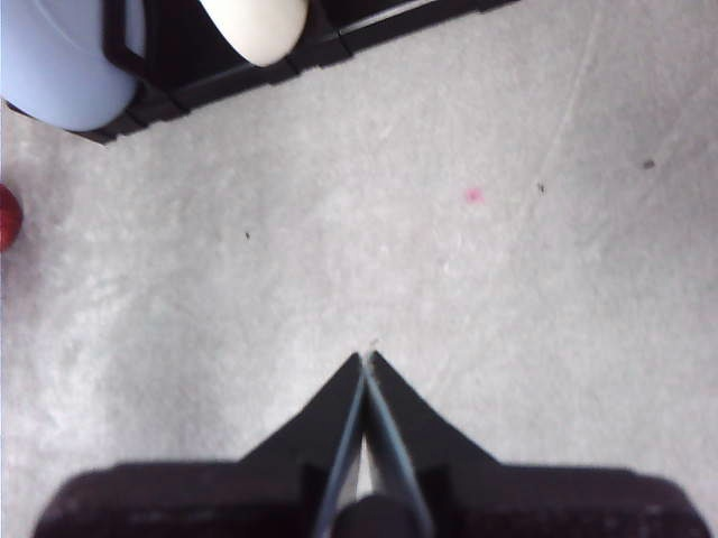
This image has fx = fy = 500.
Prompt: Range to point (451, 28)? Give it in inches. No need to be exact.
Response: 12 in.

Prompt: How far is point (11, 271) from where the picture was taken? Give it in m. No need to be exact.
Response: 0.45 m.

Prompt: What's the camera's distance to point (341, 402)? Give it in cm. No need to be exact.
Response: 10 cm.

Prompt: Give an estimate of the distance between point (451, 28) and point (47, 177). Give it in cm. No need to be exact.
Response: 36 cm.

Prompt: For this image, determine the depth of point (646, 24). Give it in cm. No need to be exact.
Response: 27 cm.

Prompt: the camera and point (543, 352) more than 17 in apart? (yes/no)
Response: No.

